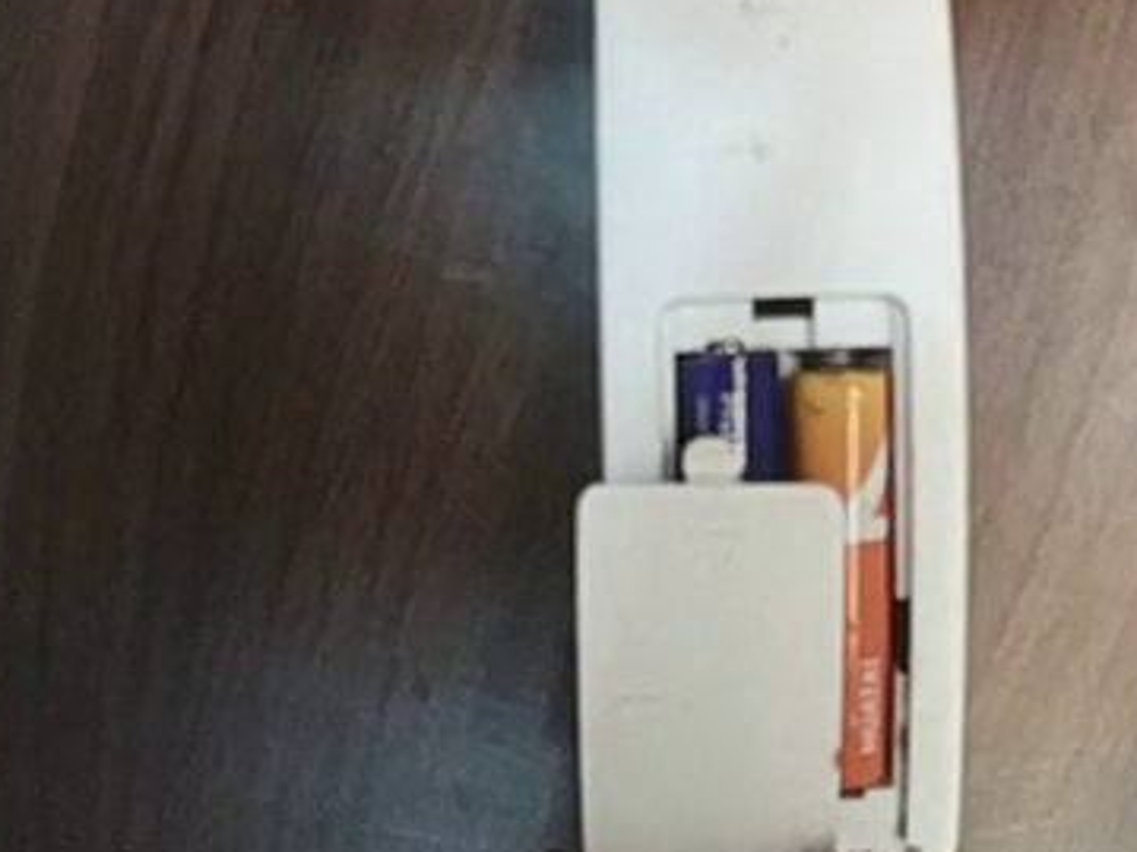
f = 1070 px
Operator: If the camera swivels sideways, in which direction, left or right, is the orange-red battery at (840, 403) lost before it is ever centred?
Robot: left
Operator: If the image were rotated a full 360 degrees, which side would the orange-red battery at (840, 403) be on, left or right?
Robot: right
